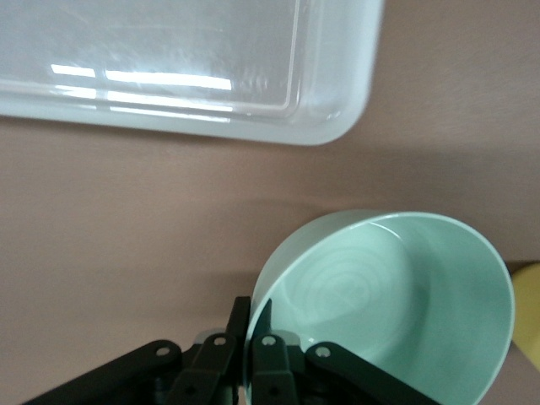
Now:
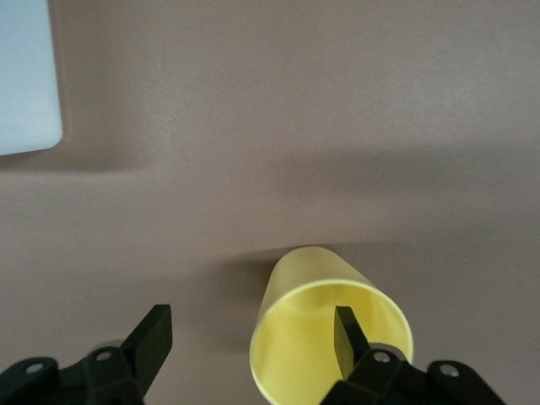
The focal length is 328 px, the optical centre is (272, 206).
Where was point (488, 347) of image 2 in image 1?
out of view
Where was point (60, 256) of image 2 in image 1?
[273, 249]
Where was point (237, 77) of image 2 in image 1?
[518, 65]
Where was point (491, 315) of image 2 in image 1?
out of view
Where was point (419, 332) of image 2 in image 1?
out of view
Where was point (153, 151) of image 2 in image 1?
[405, 140]
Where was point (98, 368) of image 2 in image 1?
on the gripper
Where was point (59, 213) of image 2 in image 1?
[283, 199]
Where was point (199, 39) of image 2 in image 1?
[487, 16]
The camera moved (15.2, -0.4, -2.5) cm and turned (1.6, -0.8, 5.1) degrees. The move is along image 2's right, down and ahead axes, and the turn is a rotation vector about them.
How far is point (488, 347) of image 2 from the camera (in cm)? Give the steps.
In image 1: out of view, so can't triangulate
Estimated depth ~ 24.0 cm
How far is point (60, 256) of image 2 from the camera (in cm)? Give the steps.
In image 1: (273, 249)
Lens distortion: small
Corrected for the turn = (273, 249) rotated by (-1.6, 0.8, -5.1) degrees = (282, 258)
Shift in x = 282 - 60 = 222 px
Pixels from centre = 282 - 272 = 10 px
Depth = (focal length * move right - pixels from centre * move ahead) / shift = (328 * 15.2 - 10 * (-2.5)) / 222 = (4985.6 - (-25)) / 222 = 5010.6 / 222 = 22.6 cm
